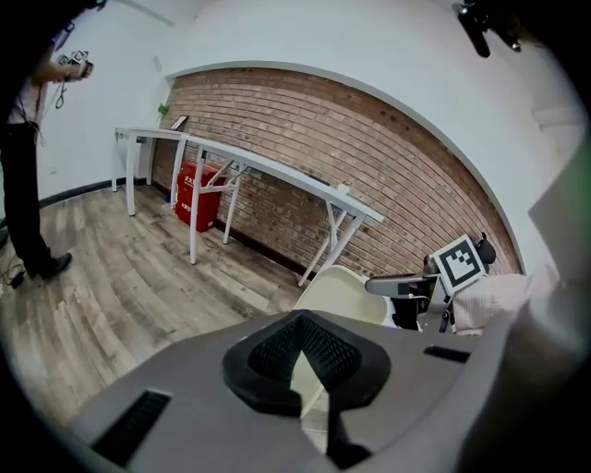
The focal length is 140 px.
lens-to-spot at (259, 211) distance = 108.1 cm
depth gap the spot at (182, 209) vs the spot at (367, 175) = 22.7 cm
the spot at (234, 181) to the spot at (288, 129) straight line = 54.5 cm
the spot at (222, 255) depth value = 98.7 cm
